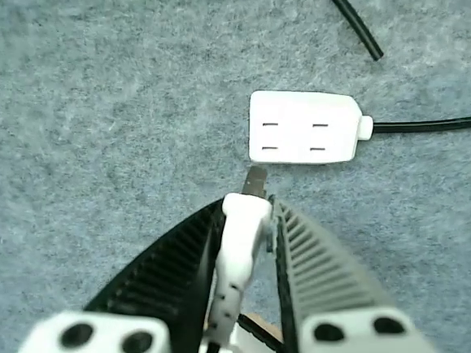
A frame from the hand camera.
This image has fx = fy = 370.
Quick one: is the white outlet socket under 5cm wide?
Yes
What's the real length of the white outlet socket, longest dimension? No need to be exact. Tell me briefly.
Best guess, 6cm.
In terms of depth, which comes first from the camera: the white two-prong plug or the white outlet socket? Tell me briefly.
Looks like the white two-prong plug.
